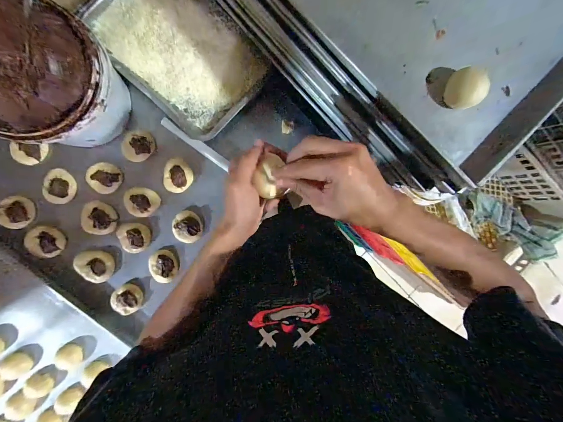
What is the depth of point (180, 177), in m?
0.57
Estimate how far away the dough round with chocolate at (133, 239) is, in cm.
57.4
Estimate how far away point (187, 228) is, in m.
0.58
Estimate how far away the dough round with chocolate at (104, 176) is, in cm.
56.2
